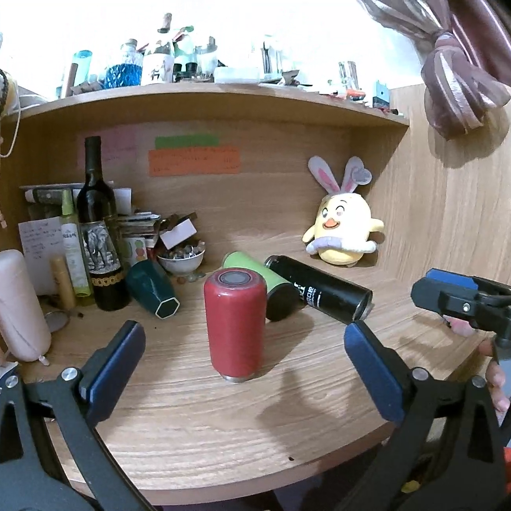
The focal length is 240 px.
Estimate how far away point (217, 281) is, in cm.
22.2
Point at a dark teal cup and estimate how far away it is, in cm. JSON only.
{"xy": [152, 291], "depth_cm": 35.8}
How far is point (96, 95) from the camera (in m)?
0.236
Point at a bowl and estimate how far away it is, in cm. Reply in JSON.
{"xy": [181, 261], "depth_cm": 47.6}
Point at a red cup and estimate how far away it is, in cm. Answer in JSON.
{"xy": [235, 324], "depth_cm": 21.5}
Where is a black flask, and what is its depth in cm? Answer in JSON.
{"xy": [319, 291], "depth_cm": 37.1}
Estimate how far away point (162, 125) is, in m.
0.465
